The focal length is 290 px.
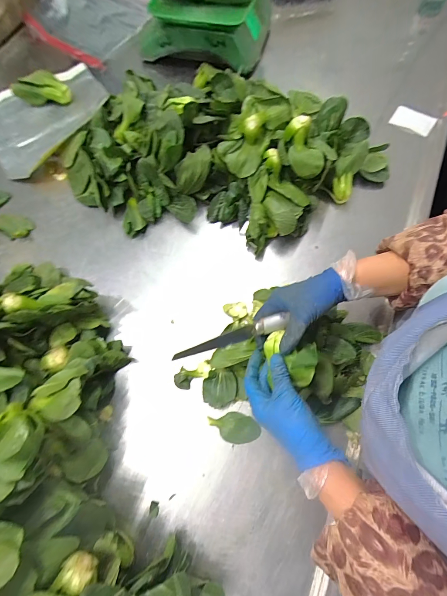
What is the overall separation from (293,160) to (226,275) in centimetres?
23.0

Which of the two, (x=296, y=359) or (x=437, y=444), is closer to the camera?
(x=437, y=444)

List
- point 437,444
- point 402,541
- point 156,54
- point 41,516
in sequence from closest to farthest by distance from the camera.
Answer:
point 437,444
point 402,541
point 41,516
point 156,54

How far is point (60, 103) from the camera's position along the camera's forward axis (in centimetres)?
67.6

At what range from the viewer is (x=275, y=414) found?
30.5 cm

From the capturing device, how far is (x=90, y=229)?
22.49 inches

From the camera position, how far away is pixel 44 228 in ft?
1.881

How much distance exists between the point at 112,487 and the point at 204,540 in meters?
0.148

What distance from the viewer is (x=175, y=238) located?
562mm

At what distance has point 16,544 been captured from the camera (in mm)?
247

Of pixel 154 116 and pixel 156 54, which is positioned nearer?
pixel 154 116

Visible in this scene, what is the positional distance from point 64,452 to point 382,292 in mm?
469

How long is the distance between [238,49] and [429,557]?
2.996 ft

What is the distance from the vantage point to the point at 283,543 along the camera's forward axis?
1.194 ft

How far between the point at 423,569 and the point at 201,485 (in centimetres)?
27.1

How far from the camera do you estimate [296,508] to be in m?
0.378

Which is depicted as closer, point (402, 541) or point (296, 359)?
point (402, 541)

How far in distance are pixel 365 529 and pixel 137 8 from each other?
3.756 feet

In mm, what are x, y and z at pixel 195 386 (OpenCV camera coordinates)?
(-44, 145, 453)

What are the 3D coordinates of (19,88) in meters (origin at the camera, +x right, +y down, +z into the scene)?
(-0.434, -0.443, 0.647)

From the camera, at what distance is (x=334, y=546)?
0.790 feet

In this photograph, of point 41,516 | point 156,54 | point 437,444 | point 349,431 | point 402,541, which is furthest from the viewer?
point 156,54

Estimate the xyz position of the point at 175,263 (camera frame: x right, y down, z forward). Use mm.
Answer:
(-87, -60, 529)
